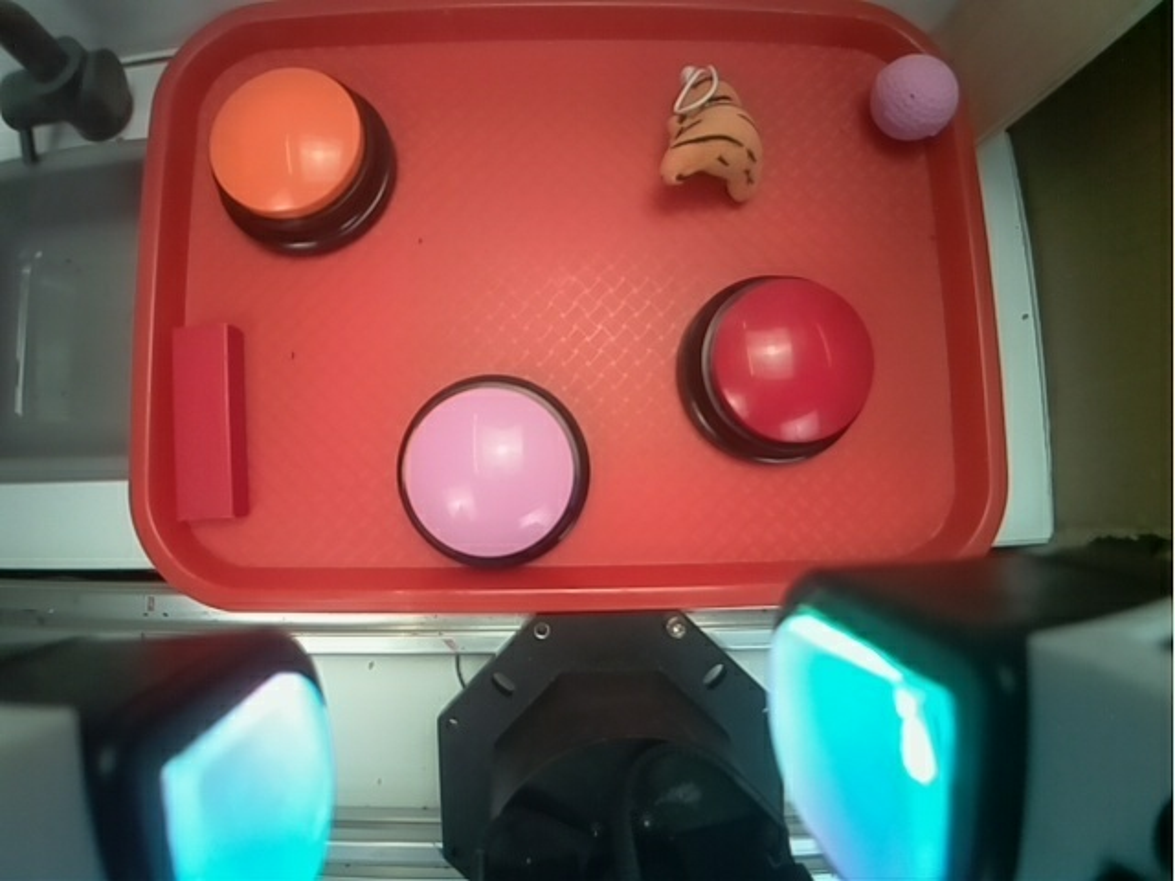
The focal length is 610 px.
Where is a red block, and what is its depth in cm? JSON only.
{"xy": [212, 421], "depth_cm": 27.4}
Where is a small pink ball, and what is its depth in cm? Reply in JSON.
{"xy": [917, 92], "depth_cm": 26.8}
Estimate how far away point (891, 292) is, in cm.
29.2
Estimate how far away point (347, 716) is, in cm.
28.0
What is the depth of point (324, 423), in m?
0.286
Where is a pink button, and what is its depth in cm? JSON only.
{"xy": [492, 470], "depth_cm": 25.1}
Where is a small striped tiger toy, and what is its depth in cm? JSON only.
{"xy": [713, 142], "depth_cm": 25.5}
